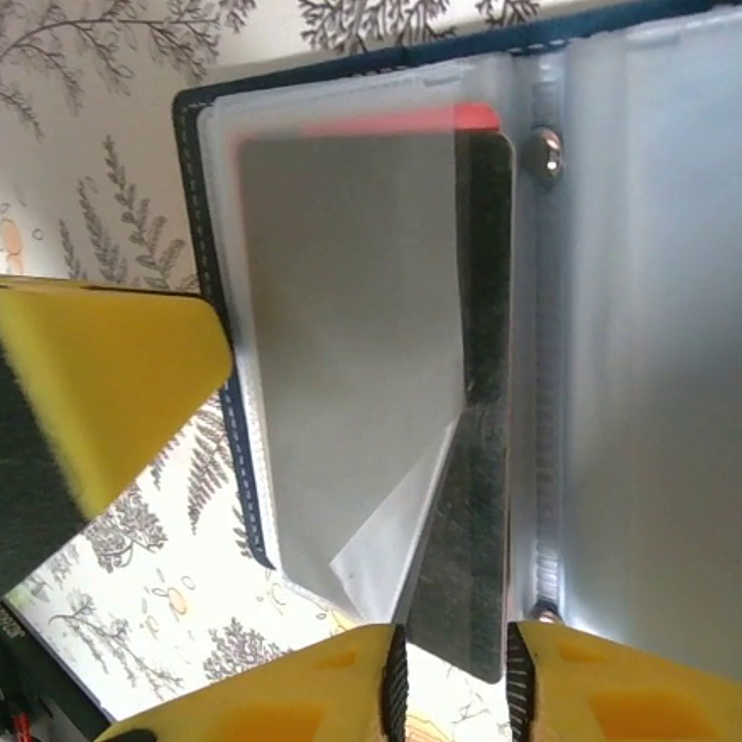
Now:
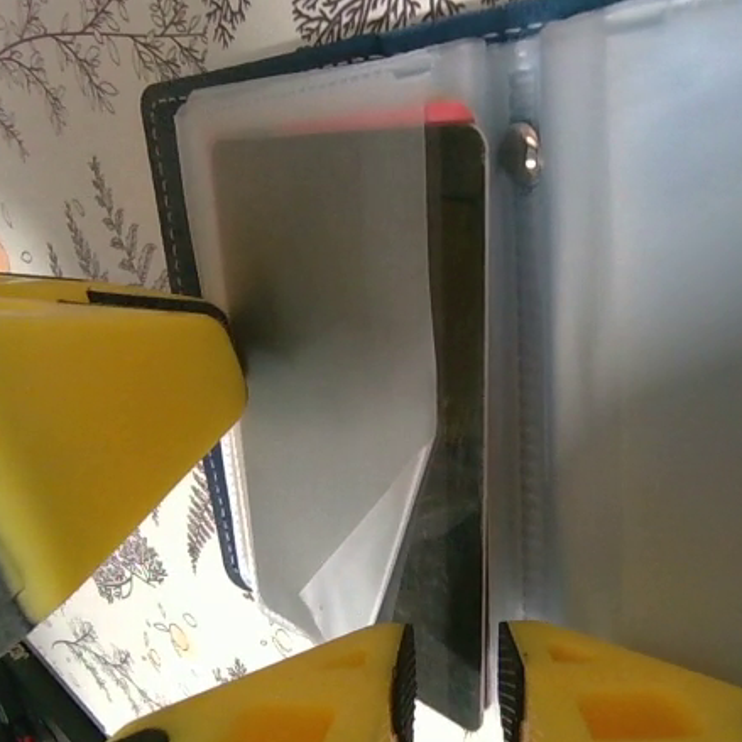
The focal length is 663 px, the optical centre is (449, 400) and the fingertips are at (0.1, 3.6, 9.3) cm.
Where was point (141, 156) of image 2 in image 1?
[154, 134]
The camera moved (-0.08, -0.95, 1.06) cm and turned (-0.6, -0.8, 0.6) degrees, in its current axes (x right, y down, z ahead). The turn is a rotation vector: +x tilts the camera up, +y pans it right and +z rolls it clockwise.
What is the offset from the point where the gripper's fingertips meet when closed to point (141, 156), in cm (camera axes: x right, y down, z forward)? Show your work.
Same point in image 1: (154, 134)
Lens distortion: small
Without the rotation = (154, 134) rotated by (0.6, 0.8, -0.6) degrees = (161, 131)
Disparity in y = 131 - 156 = -25 px
Pixels from centre = 131 - 400 = -269 px
Depth = (focal length · move down - pixels from centre · move ahead) / disparity = (663 · (-0.95) - (-269) · 1.06) / (-25) = (-629.85 - (-285.14)) / (-25) = -344.71 / (-25) = 13.8 cm
Right of the camera = (x - centre x) · depth / focal length = (141 - 449) · 13.8 / 663 = -6.4 cm
Down from the camera = (y - centre y) · depth / focal length = (156 - 400) · 13.8 / 663 = -5.1 cm
From the fingertips = (right, down, depth) - fingertips = (-6.4, -5.1, 13.8) - (0.1, 3.6, 9.3) = (-6.5, -8.7, 4.5) cm
Would the fingertips close on that exact spot? no
